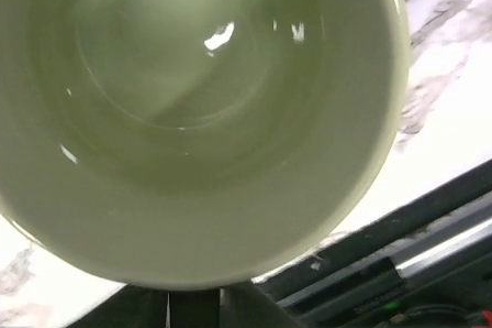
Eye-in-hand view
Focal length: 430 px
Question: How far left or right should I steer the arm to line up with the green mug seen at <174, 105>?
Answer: Something like 9 mm left.

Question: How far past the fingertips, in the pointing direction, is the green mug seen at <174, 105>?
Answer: 49 mm.

